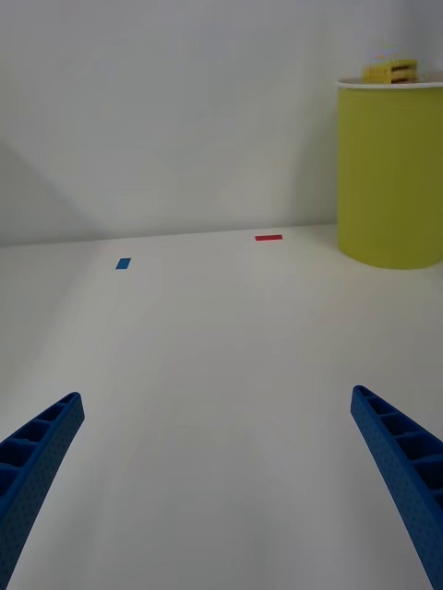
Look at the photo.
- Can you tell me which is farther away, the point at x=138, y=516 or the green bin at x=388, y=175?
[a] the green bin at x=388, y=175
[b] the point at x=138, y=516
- [a] the green bin at x=388, y=175
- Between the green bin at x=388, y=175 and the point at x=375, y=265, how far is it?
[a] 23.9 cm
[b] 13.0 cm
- [b] 13.0 cm
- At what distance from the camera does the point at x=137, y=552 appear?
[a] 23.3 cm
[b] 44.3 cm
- [a] 23.3 cm
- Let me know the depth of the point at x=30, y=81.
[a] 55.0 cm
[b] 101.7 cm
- [a] 55.0 cm
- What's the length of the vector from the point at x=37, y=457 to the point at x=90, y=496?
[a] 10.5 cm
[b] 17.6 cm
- [b] 17.6 cm
